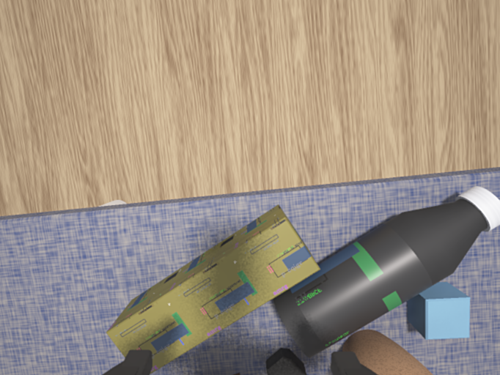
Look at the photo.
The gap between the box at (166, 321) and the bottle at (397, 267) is 9 mm.
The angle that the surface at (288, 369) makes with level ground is 1 degree.
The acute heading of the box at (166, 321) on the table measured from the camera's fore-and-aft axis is 57 degrees.
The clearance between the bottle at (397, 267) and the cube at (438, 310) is 9 mm.
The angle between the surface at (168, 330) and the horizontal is 0 degrees.
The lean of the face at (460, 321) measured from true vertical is 90 degrees.
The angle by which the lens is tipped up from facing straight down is 6 degrees.
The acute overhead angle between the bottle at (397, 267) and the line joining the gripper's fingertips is 34 degrees.
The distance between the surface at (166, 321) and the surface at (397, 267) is 158 mm.
